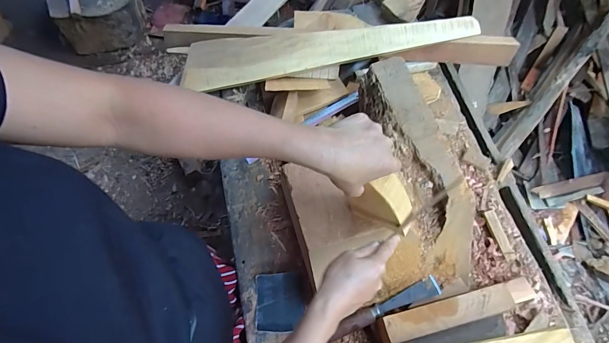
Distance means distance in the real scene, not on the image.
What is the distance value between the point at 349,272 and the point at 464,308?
343mm

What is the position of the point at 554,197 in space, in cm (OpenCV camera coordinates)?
(99.4, 10.5, 133.3)

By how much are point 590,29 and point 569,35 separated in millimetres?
67

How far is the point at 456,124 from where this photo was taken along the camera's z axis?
847 millimetres

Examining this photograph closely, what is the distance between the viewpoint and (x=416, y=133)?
651 mm

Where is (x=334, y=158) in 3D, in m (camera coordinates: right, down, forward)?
(0.030, -0.013, 0.338)

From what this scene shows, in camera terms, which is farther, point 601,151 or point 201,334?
point 601,151

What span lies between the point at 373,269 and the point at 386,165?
0.440 ft

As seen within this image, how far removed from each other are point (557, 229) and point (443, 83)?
869mm

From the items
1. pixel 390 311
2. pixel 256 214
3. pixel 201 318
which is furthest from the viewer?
pixel 256 214

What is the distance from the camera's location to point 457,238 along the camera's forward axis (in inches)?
24.99

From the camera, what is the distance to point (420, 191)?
2.048 feet

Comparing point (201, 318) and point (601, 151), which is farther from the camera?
point (601, 151)

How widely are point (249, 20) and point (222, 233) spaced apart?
817 millimetres

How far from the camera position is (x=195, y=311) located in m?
0.375

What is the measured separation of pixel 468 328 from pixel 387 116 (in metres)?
0.433

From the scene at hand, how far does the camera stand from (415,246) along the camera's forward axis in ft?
2.027

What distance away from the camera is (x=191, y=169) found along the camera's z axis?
1.395 meters

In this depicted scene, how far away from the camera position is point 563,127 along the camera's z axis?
5.064 feet

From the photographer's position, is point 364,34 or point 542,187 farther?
point 542,187

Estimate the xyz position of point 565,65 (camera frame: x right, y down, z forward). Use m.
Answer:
(1.073, -0.435, 1.399)

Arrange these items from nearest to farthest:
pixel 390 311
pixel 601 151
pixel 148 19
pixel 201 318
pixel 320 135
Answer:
1. pixel 320 135
2. pixel 201 318
3. pixel 390 311
4. pixel 601 151
5. pixel 148 19

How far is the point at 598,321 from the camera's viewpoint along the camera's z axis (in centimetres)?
118.9
